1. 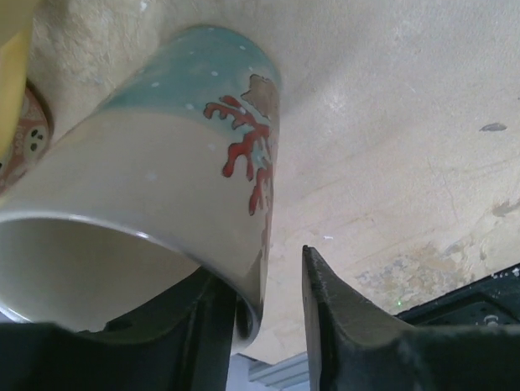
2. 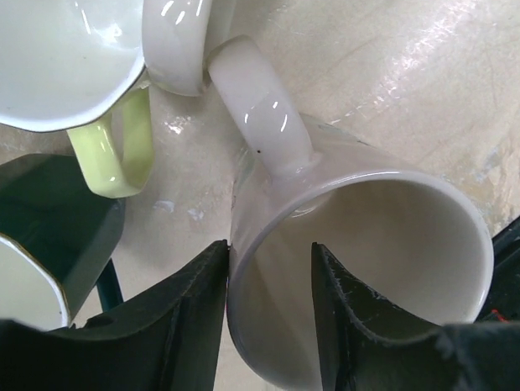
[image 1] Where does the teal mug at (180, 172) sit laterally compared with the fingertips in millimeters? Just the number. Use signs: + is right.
-24
